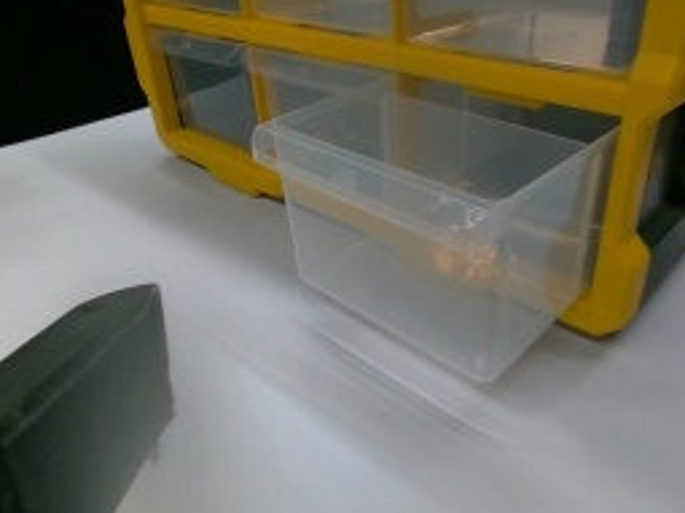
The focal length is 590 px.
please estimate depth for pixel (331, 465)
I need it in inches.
8.7 in

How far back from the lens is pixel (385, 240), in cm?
22.4 cm

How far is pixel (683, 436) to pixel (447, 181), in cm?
15.3 cm

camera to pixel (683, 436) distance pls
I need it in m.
0.215 m

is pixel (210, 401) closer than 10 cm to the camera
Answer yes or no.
no

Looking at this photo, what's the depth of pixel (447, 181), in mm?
289 mm

